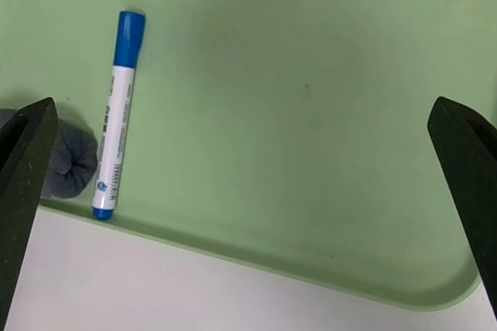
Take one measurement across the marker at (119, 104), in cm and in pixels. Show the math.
True span ≈ 14.7 cm
Edges: (102, 220), (133, 11)
Span in pixels = sqrt((133 - 102)^2 + (220 - 11)^2) = 211 px
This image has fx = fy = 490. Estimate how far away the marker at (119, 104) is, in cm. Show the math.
Distance = focal length * true span / span in pixels = 490 * 14.7 / 211 = 34.1 cm
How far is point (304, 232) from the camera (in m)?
0.297
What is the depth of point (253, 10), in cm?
31.8
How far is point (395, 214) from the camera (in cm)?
27.8
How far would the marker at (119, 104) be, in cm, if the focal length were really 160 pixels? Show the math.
Distance = focal length * true span / span in pixels = 160 * 14.7 / 211 = 11.1 cm
